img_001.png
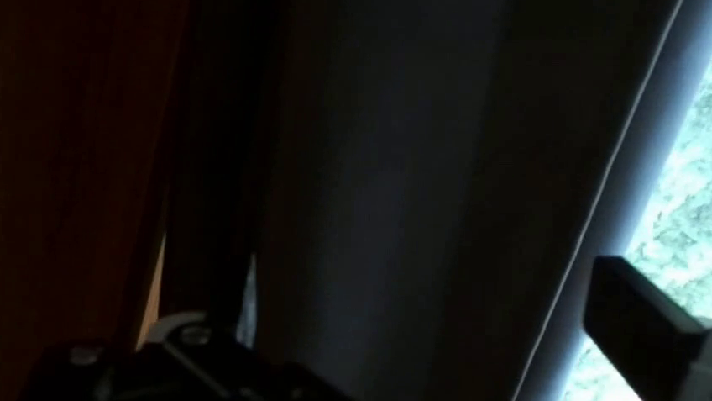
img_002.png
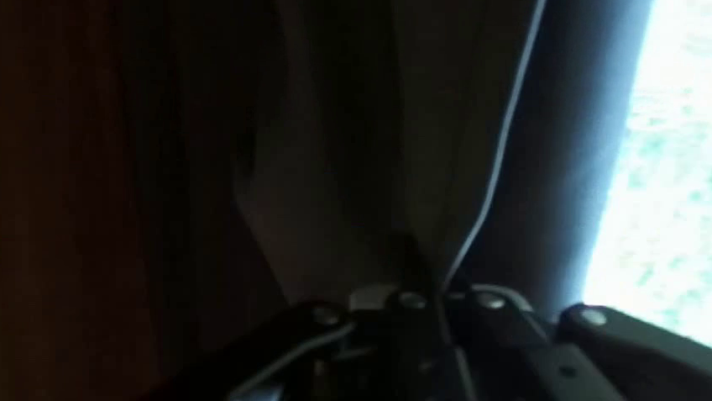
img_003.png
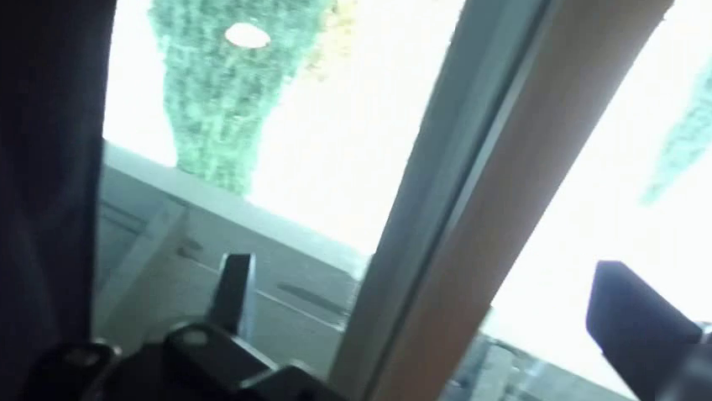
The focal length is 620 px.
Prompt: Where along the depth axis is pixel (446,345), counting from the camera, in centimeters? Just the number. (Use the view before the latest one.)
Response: 11.0

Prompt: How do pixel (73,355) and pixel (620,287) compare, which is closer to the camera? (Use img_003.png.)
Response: pixel (73,355)

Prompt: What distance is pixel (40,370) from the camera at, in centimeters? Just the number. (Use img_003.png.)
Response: 9.9

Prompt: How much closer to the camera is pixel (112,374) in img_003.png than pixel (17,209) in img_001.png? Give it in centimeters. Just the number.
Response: 40.2

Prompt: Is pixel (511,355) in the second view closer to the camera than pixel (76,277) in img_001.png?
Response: Yes

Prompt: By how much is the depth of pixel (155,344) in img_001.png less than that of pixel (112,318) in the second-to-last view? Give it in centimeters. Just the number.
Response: 48.2

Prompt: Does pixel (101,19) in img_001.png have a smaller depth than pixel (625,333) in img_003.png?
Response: No

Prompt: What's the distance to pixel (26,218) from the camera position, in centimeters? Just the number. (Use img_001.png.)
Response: 51.3

